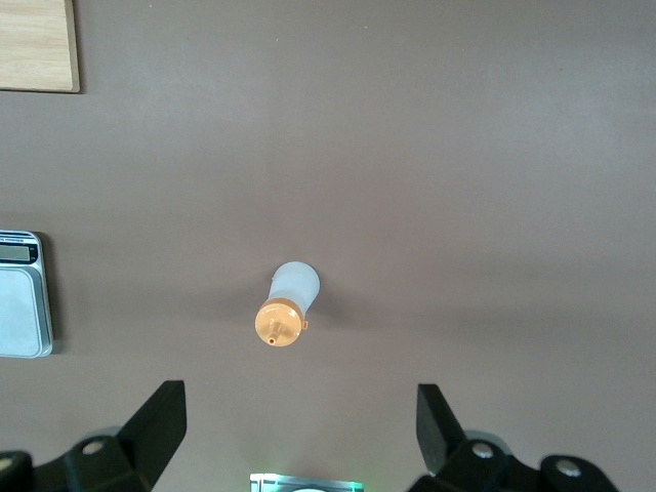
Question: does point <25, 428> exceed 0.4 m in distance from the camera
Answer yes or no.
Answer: Yes.

